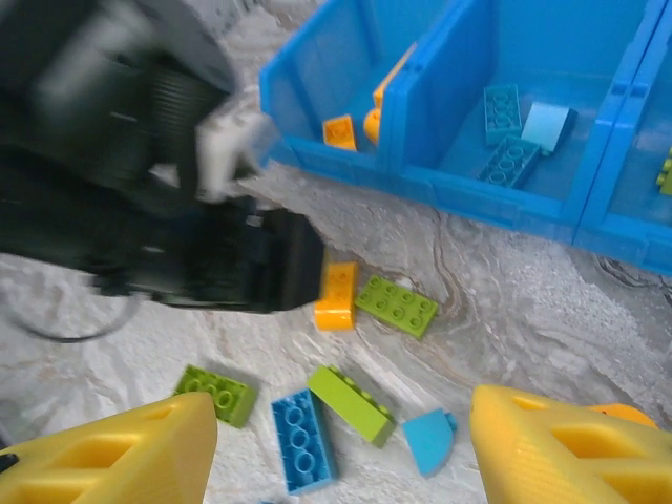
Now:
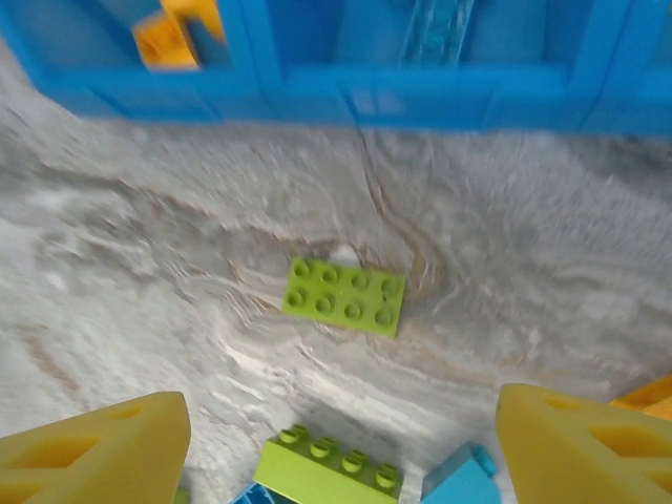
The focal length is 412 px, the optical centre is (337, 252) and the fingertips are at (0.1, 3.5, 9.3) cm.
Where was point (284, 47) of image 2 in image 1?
[408, 153]
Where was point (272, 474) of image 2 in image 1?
[317, 381]
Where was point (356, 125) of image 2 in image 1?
[437, 209]
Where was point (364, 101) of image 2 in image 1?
[445, 194]
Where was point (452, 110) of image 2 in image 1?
[495, 212]
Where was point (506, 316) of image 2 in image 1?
[496, 348]
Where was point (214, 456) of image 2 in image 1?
[280, 379]
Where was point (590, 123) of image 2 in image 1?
[578, 241]
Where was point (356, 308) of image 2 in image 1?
[400, 312]
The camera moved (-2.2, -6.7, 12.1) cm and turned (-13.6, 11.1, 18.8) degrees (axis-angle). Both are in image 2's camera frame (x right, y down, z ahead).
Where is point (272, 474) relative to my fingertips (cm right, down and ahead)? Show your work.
Match in image 1: (317, 381)
Lens distortion: small
Corrected for the turn = (317, 381) rotated by (13.6, -11.1, -18.8) degrees = (266, 295)
Parallax in y = 295 - 474 = -179 px
Pixels from centre = 295 - 252 = 43 px
Depth = (focal length * move down - pixels from centre * move ahead) / parallax = (412 * (-6.7) - 43 * 12.1) / (-179) = (-2760.4 - 520.3) / (-179) = -3280.7 / (-179) = 18.3 cm
Right of the camera = (x - centre x) * depth / focal length = (272 - 337) * 18.3 / 412 = -2.9 cm
Down from the camera = (y - centre y) * depth / focal length = (474 - 252) * 18.3 / 412 = 9.9 cm
Offset = (right, down, depth) - fingertips = (-2.9, 9.9, 18.3) - (0.1, 3.5, 9.3) = (-3.0, 6.4, 9.0) cm
Between the fingers? no
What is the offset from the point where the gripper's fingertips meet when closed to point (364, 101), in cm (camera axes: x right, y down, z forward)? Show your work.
Match in image 1: (445, 194)
Lens distortion: small
Corrected for the turn = (445, 194) rotated by (13.6, -11.1, -18.8) degrees = (327, 72)
Parallax in x = 327 - 364 = -37 px
Pixels from centre = 327 - 337 = -10 px
Depth = (focal length * move right - pixels from centre * move ahead) / parallax = (412 * (-2.2) - (-10) * 12.1) / (-37) = (-906.4 - (-121)) / (-37) = -785.4 / (-37) = 21.2 cm
Right of the camera = (x - centre x) * depth / focal length = (364 - 337) * 21.2 / 412 = 1.4 cm
Down from the camera = (y - centre y) * depth / focal length = (101 - 252) * 21.2 / 412 = -7.8 cm
Offset = (right, down, depth) - fingertips = (1.4, -7.8, 21.2) - (0.1, 3.5, 9.3) = (1.3, -11.3, 11.9) cm
Between the fingers? no
